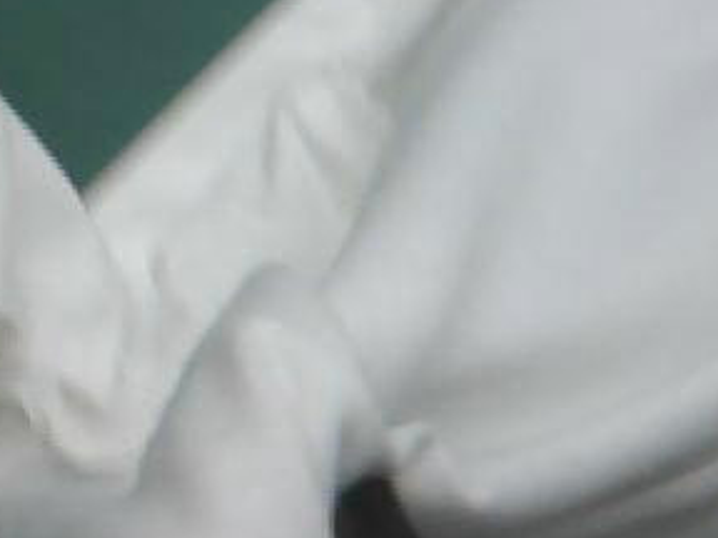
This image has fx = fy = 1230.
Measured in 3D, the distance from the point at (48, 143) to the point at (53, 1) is 7 centimeters.
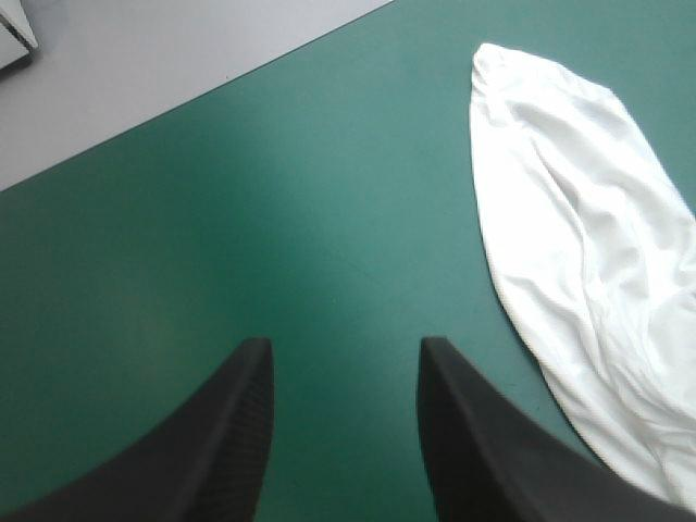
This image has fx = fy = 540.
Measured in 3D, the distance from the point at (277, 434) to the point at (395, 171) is 25 centimeters.
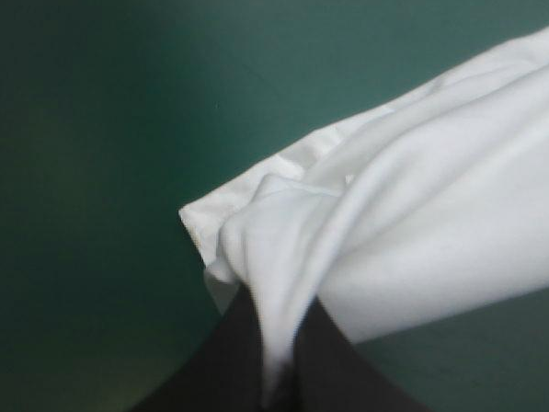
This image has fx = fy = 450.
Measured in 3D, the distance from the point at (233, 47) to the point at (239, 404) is 29 centimeters.
